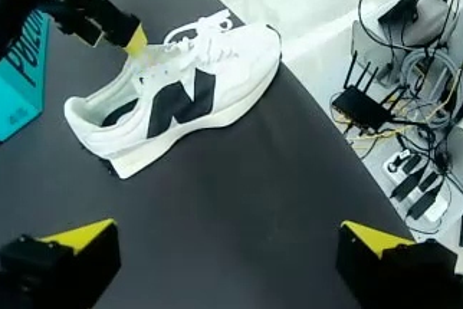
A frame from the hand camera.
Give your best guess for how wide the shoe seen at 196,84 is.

about 12.1 cm

